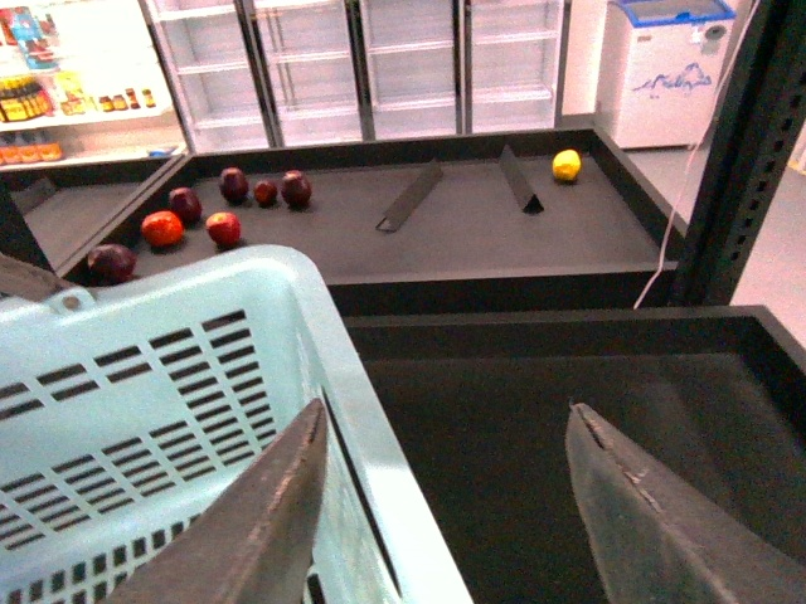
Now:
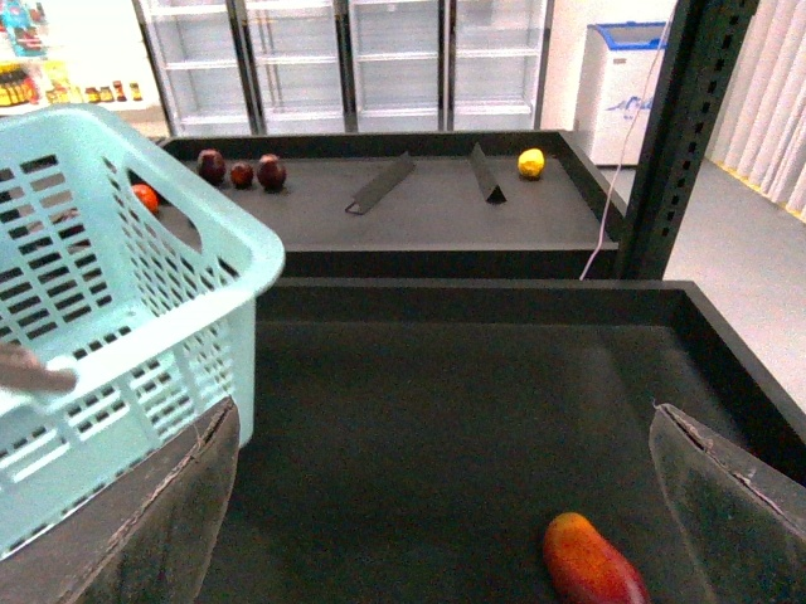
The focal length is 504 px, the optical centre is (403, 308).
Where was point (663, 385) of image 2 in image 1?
[737, 422]
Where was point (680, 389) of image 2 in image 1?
[756, 427]
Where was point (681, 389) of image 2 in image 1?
[758, 427]
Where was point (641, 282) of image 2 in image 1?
[707, 309]
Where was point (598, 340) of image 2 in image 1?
[662, 373]
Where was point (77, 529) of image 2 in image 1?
on the gripper
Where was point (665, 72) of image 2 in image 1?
[737, 84]
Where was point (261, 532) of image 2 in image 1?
out of view
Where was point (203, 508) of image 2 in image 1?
on the gripper
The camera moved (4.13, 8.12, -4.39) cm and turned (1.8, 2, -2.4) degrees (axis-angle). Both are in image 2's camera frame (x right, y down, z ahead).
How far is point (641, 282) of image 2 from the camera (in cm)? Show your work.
In image 1: (707, 309)
Lens distortion: small
Without the rotation = (707, 309) rotated by (-1.8, -2, 2.4) degrees = (683, 337)
Shift in y = 337 − 282 = 55 px
Pixels from centre = 337 − 308 = 29 px
Depth = (focal length × move down − pixels from centre × move ahead) / shift = (504 × 8.12 − 29 × (-4.39)) / 55 = (4092.48 − (-127.31)) / 55 = 4219.79 / 55 = 76.7 cm
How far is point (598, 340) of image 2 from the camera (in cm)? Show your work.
In image 1: (662, 373)
Lens distortion: small
Without the rotation = (662, 373) rotated by (-1.8, -2, 2.4) degrees = (638, 398)
Shift in y = 398 − 340 = 58 px
Pixels from centre = 398 − 308 = 90 px
Depth = (focal length × move down − pixels from centre × move ahead) / shift = (504 × 8.12 − 90 × (-4.39)) / 58 = (4092.48 − (-395.1)) / 58 = 4487.58 / 58 = 77.4 cm
